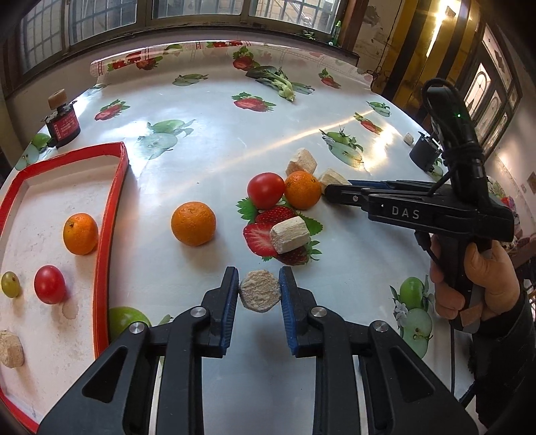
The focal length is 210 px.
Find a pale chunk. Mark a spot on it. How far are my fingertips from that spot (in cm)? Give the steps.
Where the fingertips would meet: at (257, 273), depth ≈ 13.1 cm
Pale chunk: at (260, 291), depth ≈ 10.8 cm
Ahead = object depth - fingertip depth = 10.8 - 13.1 = -2.3 cm
Right of the fingertips ≈ 0.2 cm
Down from the fingertips ≈ 0.5 cm
Distance = √(ahead² + right² + down²) = √((-2.3)² + 0.2² + 0.5²) = 2.4 cm
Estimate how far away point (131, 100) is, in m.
0.300
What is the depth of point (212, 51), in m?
0.406
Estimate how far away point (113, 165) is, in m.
0.193
